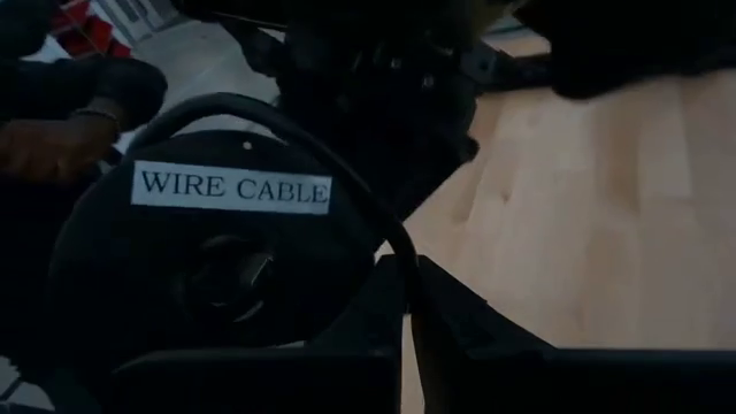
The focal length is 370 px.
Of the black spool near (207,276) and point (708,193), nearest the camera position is the black spool near (207,276).
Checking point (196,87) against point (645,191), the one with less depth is point (645,191).
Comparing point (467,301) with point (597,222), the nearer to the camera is point (467,301).
